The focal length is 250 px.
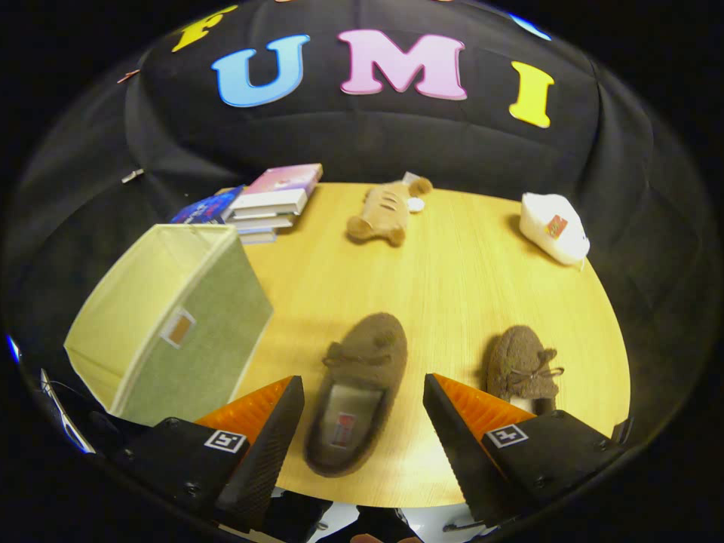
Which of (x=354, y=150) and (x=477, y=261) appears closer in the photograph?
(x=477, y=261)

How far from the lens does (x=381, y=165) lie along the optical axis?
70.0 centimetres

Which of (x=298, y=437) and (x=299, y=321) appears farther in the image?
(x=299, y=321)

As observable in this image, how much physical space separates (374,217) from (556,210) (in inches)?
14.89

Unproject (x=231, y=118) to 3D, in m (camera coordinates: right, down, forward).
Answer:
(-0.430, -0.589, 0.577)

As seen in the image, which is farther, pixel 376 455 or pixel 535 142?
pixel 535 142

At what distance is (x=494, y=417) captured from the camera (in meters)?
0.078

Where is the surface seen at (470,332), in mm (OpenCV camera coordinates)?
(151, 96, 309)

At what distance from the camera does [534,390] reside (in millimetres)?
186

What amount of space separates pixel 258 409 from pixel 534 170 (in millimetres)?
950

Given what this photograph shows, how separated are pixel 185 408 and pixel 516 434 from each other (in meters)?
0.279

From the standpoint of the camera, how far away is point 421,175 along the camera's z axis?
71.0 centimetres

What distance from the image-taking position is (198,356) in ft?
0.646

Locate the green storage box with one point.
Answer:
[176,324]

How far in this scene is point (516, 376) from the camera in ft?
0.676

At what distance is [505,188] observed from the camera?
69.5cm

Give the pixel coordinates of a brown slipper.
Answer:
(358, 392)

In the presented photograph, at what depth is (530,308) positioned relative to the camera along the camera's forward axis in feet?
1.072

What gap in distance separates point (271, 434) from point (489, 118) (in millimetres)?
851
